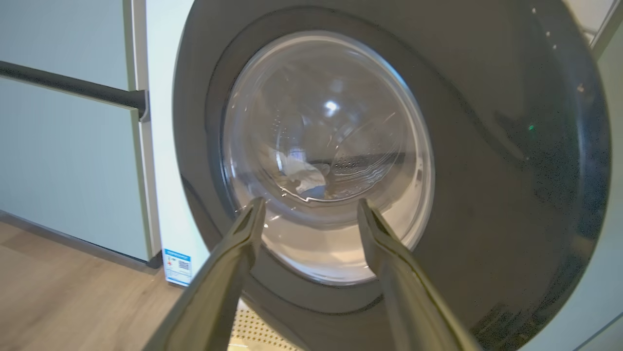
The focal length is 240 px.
If you stretched a string from the point at (79, 327) straight to the point at (59, 190), how long would it be? No need to be exact. Reply in plain English.
Measured point to point, the point at (79, 327) and the point at (59, 190) are 32 centimetres apart.
Let me know the depth of the point at (158, 287). No need to be exact. Reply in plain English.
The image puts the point at (158, 287) at a depth of 64 centimetres.
Kindly provide the distance between the point at (76, 149) and the point at (137, 149). No need to be exact. Reply in plain English.
The 3D distance between the point at (76, 149) and the point at (137, 149) comes to 15 centimetres.
Which sits closer to the camera, the point at (59, 190) or the point at (144, 87), in this frame? Reply in plain English.
Of the point at (59, 190) and the point at (144, 87), the lower depth value goes to the point at (144, 87).
Is the point at (134, 47) farther from the camera than the point at (79, 327), or is it the other way around? Reply in plain English.
Of the point at (134, 47) and the point at (79, 327), the camera is farther from the point at (79, 327).
